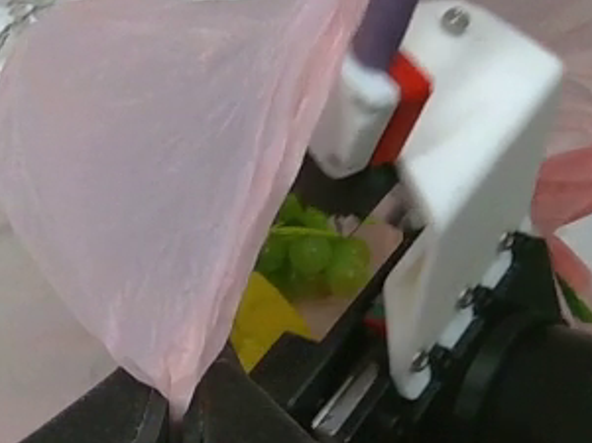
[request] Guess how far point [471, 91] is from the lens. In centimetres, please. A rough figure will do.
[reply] 15 centimetres
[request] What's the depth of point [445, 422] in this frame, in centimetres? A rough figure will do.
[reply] 18 centimetres
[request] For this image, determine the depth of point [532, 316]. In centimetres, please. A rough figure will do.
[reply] 19 centimetres
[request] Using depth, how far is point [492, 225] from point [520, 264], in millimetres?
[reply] 28 millimetres
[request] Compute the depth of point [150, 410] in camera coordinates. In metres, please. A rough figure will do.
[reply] 0.09 metres
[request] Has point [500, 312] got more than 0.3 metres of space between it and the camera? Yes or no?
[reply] No
